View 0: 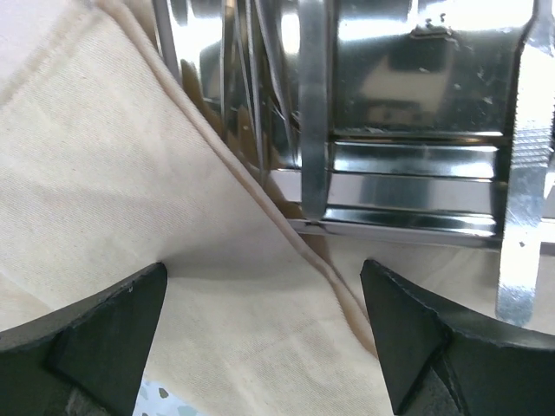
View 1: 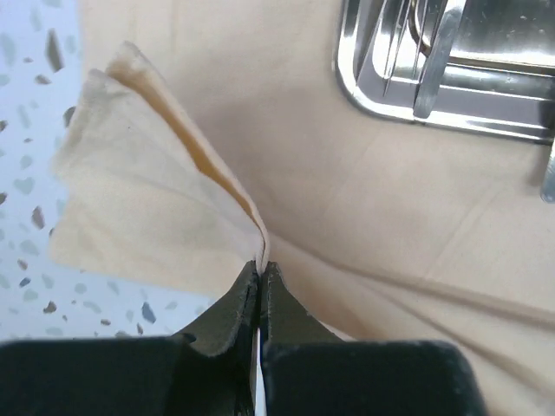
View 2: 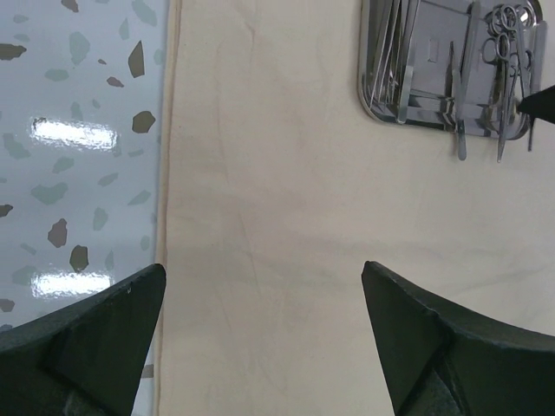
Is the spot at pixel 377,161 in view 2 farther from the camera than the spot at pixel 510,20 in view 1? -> yes
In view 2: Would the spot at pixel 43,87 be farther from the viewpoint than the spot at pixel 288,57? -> no
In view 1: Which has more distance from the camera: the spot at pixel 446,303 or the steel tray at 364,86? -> the spot at pixel 446,303
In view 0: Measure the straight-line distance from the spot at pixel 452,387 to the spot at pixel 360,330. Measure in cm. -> 8.7 cm
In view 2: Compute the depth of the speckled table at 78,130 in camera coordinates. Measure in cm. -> 23.9 cm
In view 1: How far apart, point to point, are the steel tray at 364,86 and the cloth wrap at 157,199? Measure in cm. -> 14.0 cm
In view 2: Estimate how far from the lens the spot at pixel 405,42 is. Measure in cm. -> 32.6 cm
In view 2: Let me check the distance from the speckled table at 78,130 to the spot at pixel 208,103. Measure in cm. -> 9.6 cm
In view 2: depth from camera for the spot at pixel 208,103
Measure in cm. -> 27.1 cm
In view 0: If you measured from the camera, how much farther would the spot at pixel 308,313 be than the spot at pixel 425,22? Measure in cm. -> 5.6 cm
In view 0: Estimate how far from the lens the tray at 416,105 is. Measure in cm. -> 11.5 cm
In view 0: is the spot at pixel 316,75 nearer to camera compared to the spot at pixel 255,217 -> yes
